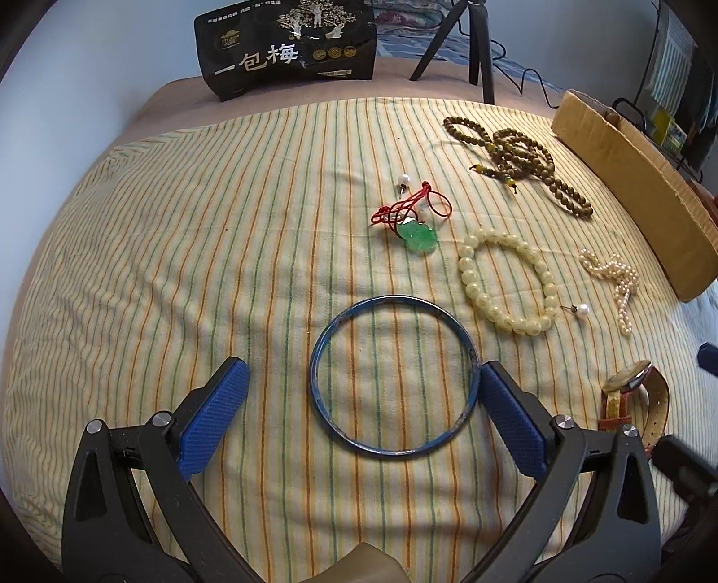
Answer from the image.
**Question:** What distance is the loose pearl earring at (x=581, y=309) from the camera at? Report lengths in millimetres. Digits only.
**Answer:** 115

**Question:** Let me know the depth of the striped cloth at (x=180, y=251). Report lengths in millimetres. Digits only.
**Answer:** 137

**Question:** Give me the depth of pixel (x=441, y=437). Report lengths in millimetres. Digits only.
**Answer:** 93

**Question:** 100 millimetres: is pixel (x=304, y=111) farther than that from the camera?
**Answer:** yep

